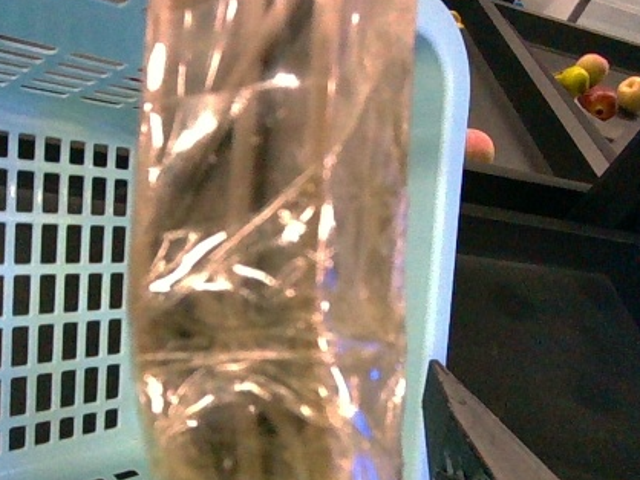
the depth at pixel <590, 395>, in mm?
732
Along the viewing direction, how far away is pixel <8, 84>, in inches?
10.3
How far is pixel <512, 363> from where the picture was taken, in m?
0.722
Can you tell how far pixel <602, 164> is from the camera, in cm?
110.8
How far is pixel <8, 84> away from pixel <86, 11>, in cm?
8.8
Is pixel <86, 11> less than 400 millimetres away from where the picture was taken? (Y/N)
Y
